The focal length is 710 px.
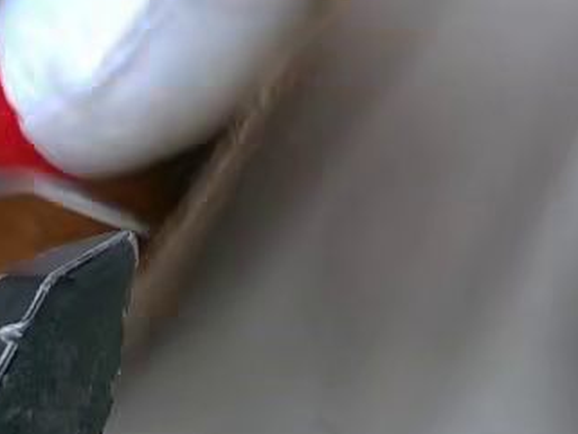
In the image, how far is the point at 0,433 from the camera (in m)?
0.063

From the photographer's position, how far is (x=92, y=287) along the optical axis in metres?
0.084

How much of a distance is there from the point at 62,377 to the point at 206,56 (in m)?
0.073

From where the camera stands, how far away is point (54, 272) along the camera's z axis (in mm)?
77

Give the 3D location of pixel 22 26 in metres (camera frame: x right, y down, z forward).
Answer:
(-0.052, -0.037, 0.137)

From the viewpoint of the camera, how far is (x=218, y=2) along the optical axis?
125 millimetres

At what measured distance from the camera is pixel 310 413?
15.7 centimetres

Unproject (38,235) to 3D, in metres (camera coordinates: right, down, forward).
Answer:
(-0.052, 0.004, 0.150)

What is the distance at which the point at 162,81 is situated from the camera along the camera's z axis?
0.432 ft

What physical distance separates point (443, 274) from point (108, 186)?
0.235ft

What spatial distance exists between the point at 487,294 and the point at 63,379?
0.294ft

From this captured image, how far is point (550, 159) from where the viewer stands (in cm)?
14.3

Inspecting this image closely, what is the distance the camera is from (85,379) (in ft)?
0.268

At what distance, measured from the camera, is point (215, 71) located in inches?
5.23

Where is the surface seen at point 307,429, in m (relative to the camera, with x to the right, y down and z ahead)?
(0.004, 0.046, 0.156)
